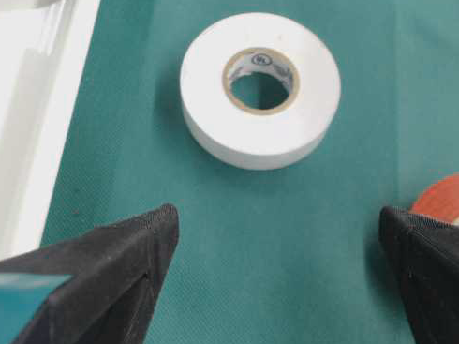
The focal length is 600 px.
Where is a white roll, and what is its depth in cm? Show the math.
Location: (243, 44)
Edge pixels: (181, 91), (340, 91)
Span in the image = 340 - 181 = 159 px
Physical span ~ 7.3 cm
Depth = focal length * physical span / span in the image = 600 * 7.3 / 159 = 27.5 cm
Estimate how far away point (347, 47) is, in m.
0.31
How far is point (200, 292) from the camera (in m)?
0.26
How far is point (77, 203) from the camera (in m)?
0.27
